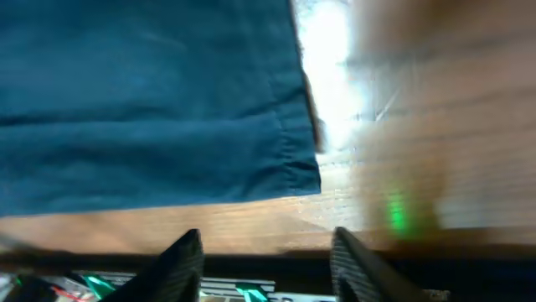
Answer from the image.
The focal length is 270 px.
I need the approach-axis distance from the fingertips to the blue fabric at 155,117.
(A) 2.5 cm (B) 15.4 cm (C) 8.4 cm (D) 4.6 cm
(D)

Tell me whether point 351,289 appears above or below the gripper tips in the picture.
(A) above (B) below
(B)

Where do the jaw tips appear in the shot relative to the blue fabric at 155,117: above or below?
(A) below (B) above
(A)

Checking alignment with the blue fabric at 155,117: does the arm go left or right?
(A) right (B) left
(B)

